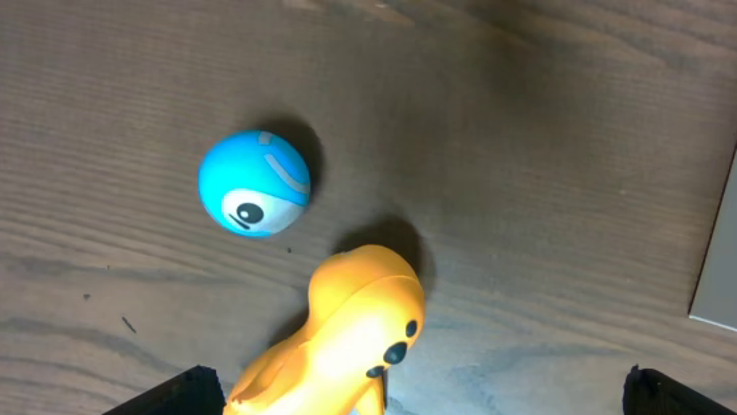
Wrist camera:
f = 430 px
how far left right up down to get on the blue ball toy at x=253, y=171 Answer: Just 83 mm to the left and 7 mm up.
My fingers vs the yellow duck-like toy at x=316, y=377: how far apart, left to right? Answer: 49 mm to the left, roughly.
What advance is still needed to bring the fingertips level with the yellow duck-like toy at x=316, y=377? Answer: The yellow duck-like toy at x=316, y=377 is 88 mm ahead.
In the direction the gripper is pointing, how far off is the blue ball toy at x=253, y=171? Answer: Around 140 mm to go.
